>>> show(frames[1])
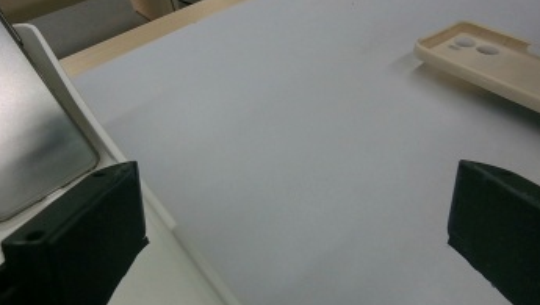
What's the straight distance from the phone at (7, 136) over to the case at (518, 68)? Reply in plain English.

Looks like 40.4 centimeters.

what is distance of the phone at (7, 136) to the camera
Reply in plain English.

21.9 centimeters from the camera.

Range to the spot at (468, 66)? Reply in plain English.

I'd say 29.7 centimeters.

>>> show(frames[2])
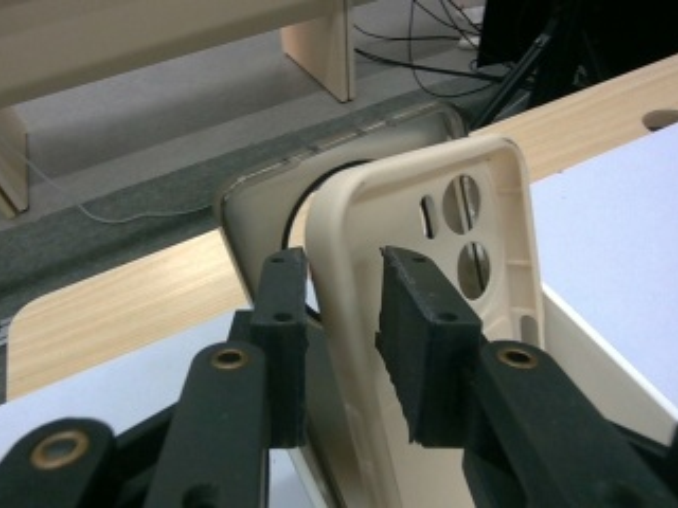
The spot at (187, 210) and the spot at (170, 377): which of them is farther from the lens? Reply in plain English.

I'd go with the spot at (187, 210).

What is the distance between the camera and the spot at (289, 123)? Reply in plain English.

About 167.5 centimeters from the camera.

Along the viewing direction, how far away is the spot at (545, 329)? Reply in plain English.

Estimated at 14.7 centimeters.

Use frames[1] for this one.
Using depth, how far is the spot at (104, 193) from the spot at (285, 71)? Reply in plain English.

Around 27.3 centimeters.

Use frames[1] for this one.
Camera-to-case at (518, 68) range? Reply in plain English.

Roughly 29.7 centimeters.

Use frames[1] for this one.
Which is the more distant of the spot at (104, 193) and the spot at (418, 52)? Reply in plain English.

It would be the spot at (418, 52).

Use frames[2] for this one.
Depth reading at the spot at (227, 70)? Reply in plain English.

Around 200.8 centimeters.

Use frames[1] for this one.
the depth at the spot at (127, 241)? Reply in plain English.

8.4 centimeters from the camera.

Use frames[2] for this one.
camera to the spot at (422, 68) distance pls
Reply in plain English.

Its depth is about 185.9 centimeters.

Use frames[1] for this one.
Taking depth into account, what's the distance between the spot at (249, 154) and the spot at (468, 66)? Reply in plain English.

The distance is about 20.8 centimeters.

